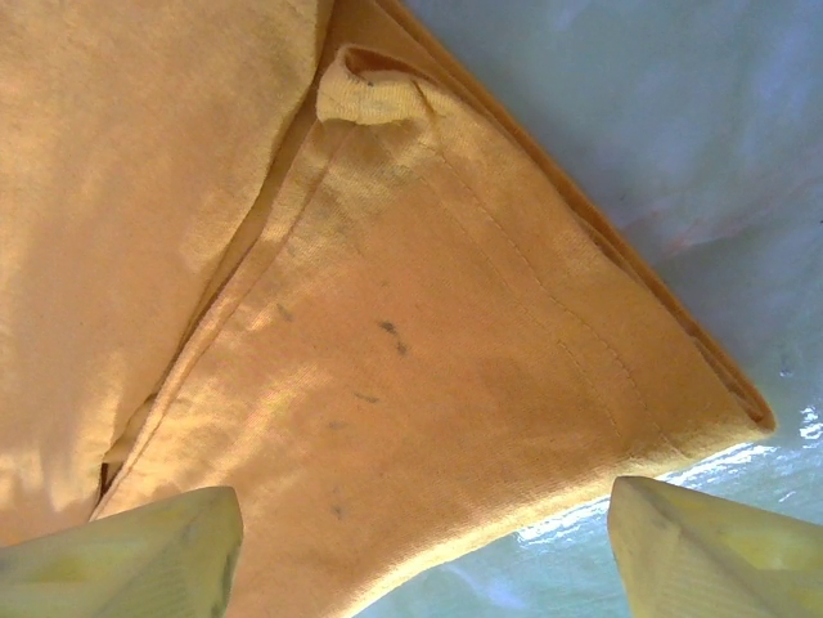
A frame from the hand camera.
alignment move for the cloth at column 304, row 282?
Lining the jaws up with the cloth at column 304, row 282 requires a translation of 3.3 centimeters to the left and 2.1 centimeters up.

Is the cloth at column 304, row 282 still farther away than 10 centimeters along the line the tool tip is pointing? Yes or no?
No.

